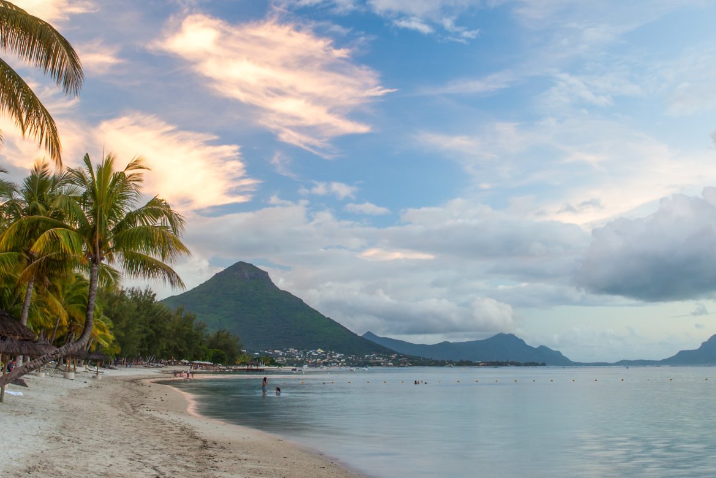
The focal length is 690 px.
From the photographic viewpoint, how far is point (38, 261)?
17486 mm

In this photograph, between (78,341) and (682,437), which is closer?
(78,341)

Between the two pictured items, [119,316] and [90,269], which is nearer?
[90,269]

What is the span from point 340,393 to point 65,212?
43673 mm

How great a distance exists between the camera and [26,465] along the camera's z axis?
32.0 ft

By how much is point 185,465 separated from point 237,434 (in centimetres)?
838

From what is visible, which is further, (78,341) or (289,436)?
(289,436)

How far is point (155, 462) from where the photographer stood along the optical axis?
12.2m

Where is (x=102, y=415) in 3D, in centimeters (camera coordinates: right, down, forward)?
(-752, 512, 2058)

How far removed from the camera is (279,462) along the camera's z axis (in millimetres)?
14908

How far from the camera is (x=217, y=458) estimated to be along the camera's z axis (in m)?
14.2

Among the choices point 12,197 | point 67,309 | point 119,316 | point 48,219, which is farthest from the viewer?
point 119,316

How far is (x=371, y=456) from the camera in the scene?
62.4 feet

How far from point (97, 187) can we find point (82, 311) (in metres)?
28.7

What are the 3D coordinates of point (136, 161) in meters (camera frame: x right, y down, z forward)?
(-6.14, -2.16, 18.82)

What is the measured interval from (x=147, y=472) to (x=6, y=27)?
860 cm

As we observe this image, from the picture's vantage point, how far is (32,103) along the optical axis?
1306 centimetres

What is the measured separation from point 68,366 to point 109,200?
3977cm

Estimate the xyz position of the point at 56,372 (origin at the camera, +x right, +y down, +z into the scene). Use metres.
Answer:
(-21.16, 9.23, 48.78)

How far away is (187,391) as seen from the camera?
50656 millimetres

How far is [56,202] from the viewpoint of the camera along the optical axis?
73.0 feet

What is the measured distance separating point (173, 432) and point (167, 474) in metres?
7.33

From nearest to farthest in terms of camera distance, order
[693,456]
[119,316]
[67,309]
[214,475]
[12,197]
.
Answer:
[214,475]
[693,456]
[12,197]
[67,309]
[119,316]
